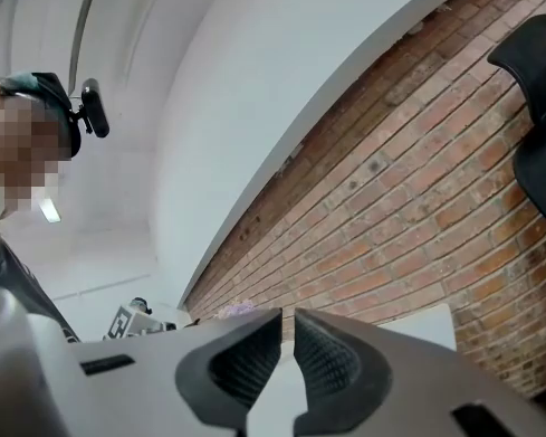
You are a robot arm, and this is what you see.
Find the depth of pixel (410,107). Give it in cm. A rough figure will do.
34cm

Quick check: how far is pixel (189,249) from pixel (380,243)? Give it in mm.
1253mm

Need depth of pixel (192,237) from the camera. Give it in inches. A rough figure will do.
45in

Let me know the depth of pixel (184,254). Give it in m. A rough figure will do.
1.34m

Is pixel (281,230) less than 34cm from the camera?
no

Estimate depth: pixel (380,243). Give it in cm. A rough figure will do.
45cm

